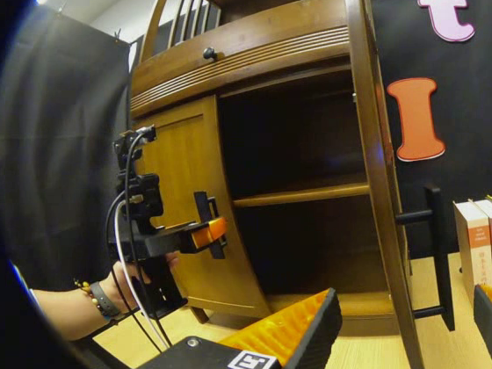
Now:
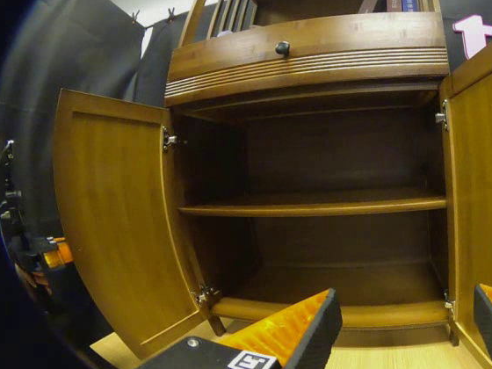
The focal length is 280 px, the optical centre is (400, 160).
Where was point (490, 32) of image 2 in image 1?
[460, 4]
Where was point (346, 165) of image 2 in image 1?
[312, 154]
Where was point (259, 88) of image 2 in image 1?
[197, 92]
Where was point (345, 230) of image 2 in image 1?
[318, 218]
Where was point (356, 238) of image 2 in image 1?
[329, 225]
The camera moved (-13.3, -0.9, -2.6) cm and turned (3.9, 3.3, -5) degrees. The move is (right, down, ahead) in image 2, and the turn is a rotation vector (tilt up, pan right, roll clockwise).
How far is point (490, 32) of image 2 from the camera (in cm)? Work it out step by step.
In image 1: (460, 4)
Lens distortion: too large to triangulate
Depth ≈ 99.1 cm
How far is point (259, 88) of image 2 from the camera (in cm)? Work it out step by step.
In image 1: (197, 92)
Lens distortion: too large to triangulate
Depth ≈ 37.7 cm
